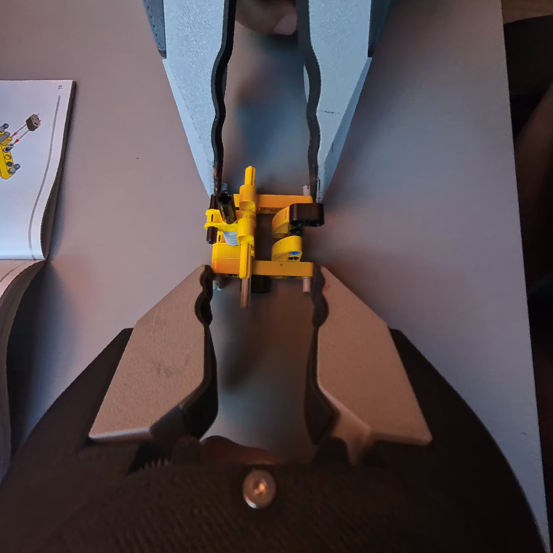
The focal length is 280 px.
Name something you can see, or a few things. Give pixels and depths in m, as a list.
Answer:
- grey table [109,67]: 0.185 m

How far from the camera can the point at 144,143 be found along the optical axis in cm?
17.2

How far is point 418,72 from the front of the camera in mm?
199

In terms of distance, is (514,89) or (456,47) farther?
(514,89)

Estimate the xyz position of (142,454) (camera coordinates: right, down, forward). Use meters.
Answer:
(-0.029, 0.038, 0.056)

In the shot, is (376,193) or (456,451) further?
(376,193)

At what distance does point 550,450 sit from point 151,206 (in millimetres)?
248

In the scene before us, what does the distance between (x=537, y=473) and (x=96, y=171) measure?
0.283m

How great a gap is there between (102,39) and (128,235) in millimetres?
143

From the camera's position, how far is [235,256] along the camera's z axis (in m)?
0.141

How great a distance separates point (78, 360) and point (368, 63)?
0.635ft

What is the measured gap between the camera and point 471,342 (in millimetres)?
153

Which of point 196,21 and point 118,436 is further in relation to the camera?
point 196,21

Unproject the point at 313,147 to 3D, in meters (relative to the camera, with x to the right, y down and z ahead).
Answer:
(0.017, -0.063, 0.144)

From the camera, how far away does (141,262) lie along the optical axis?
0.153 metres

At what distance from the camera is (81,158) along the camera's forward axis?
6.59 inches

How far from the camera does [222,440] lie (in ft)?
0.426

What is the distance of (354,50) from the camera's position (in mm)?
122
